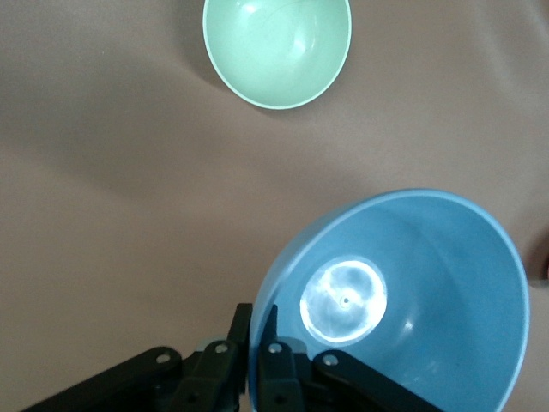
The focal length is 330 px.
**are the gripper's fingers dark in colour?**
yes, they're black.

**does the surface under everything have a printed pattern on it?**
no, it looks plain, with just some soft shadows and shine.

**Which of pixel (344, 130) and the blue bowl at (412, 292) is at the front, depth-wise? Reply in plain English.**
I'd say the blue bowl at (412, 292).

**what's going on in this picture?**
a gripper is at the rim of a tilted blue bowl, with a pale green bowl sitting nearby on a beige surface.

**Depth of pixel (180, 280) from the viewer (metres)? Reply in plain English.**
The camera is 0.424 meters from pixel (180, 280).

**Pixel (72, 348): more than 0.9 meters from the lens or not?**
No

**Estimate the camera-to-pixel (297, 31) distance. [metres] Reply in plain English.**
Depth: 0.336 meters.

